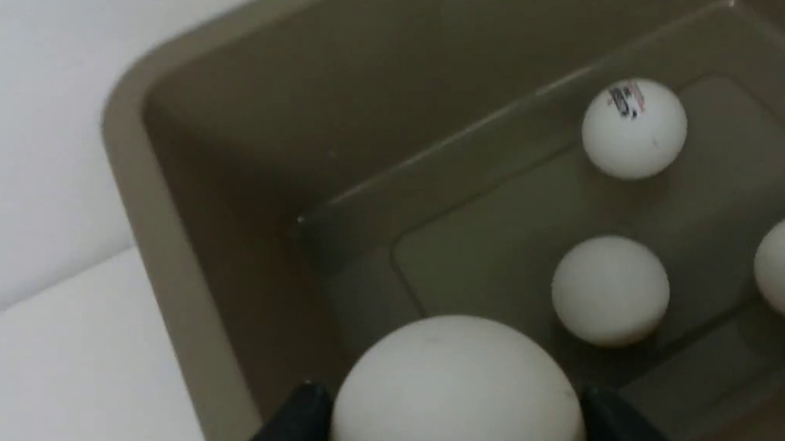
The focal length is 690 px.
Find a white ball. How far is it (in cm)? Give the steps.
Pixel: (457, 438)
Edges: (331, 424), (583, 424)
Span in pixels = 583 - 331 = 252 px
Real span ≈ 3.7 cm
Distance from the camera = focal length * real span / span in pixels = 690 * 3.7 / 252 = 10.1 cm
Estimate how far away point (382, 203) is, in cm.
29.6
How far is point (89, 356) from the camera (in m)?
0.287
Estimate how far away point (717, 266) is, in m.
0.265
